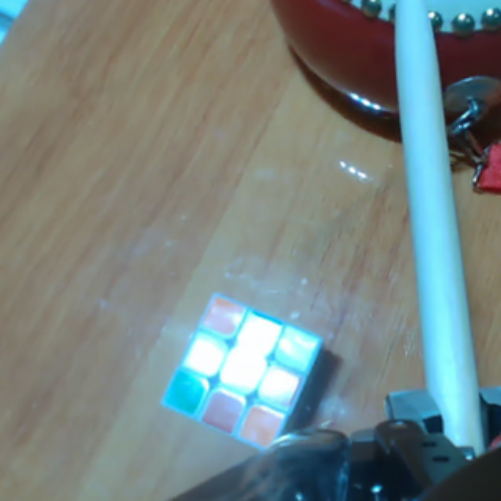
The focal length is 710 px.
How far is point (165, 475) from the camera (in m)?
0.357
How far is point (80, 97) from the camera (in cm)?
40.8
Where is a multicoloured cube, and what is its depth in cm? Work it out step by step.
Pixel: (238, 381)
Opposite edges: (218, 430), (268, 316)
Span in the image = √((268 − 218)² + (430 − 316)²) = 124 px
Physical span ≈ 5.3 cm
Distance = focal length × physical span / span in the image = 710 × 5.3 / 124 = 30.3 cm
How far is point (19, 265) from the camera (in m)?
0.384
